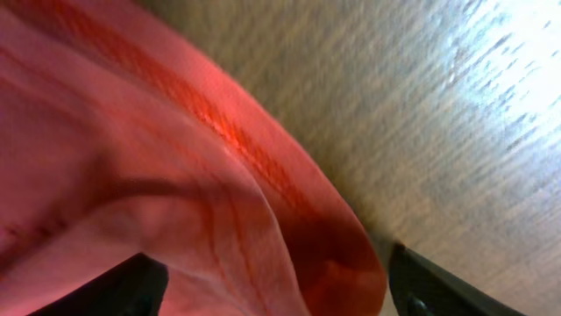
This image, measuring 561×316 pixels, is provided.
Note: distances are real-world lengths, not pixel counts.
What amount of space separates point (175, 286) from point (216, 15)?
0.09m

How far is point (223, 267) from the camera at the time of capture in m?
0.09

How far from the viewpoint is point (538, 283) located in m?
0.10

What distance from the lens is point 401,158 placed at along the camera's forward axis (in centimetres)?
8.0

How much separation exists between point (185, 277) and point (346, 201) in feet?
0.20

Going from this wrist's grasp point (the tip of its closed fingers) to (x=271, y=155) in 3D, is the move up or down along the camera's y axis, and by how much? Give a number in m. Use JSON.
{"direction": "up", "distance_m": 0.035}

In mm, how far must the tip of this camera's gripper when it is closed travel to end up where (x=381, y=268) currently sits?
36

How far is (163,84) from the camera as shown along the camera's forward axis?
7.0cm

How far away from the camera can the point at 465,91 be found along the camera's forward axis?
2.78 inches

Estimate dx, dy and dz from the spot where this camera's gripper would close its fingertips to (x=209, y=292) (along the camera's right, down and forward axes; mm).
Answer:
(-24, 13, 6)

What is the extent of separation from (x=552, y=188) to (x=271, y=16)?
93mm

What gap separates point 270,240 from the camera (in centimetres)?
9.0

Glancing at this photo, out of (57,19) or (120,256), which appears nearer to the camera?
(57,19)

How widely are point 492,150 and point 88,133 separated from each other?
0.359 feet

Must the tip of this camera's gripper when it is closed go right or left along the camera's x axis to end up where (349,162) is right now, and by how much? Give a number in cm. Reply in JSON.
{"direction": "right", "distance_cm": 2.0}

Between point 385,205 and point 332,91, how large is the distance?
0.04m

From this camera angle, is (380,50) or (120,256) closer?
(380,50)

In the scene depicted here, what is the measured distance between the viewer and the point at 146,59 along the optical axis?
0.220ft

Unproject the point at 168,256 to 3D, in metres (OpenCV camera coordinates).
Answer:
(-0.036, 0.033, 0.093)

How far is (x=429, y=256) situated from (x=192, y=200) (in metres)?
0.08

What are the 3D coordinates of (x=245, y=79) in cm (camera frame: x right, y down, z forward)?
(-0.8, -1.9, 7.2)

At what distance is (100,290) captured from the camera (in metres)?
0.06

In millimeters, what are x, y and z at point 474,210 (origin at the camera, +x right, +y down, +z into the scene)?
(60, 16, 87)

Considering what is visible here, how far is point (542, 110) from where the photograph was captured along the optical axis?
2.83 inches

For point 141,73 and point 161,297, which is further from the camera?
point 161,297
